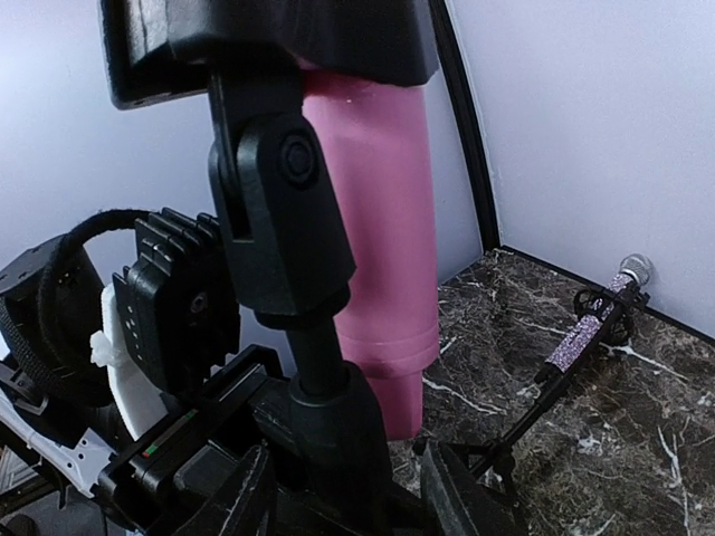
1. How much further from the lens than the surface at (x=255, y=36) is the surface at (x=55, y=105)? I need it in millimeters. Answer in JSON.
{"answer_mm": 327}
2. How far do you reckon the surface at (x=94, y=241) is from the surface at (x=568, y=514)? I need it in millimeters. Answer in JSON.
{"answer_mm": 680}
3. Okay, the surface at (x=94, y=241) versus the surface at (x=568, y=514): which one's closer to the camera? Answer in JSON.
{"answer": "surface at (x=568, y=514)"}
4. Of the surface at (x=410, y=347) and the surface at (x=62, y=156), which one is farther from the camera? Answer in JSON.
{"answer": "surface at (x=62, y=156)"}
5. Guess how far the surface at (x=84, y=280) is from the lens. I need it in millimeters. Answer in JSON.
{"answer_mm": 150}
